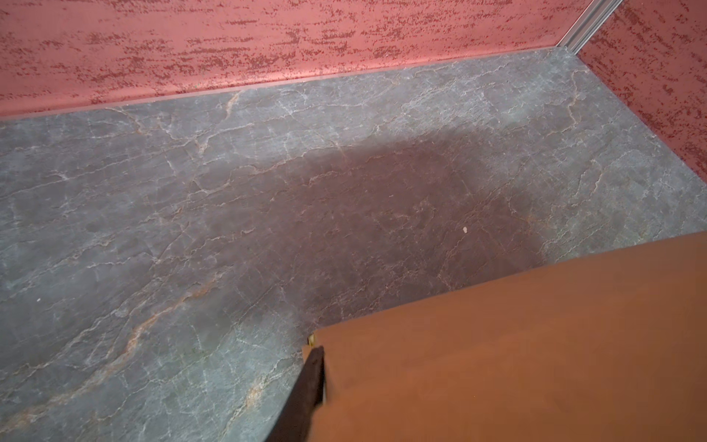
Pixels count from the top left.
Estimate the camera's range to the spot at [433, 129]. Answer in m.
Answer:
0.371 m
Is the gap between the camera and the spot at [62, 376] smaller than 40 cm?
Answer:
yes
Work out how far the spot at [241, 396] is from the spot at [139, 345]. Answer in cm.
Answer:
9.8 cm
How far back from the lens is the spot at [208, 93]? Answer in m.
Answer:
0.343 m
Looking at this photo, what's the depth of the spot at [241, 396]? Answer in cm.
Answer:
20.8 cm
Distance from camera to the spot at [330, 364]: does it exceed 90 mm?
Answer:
no
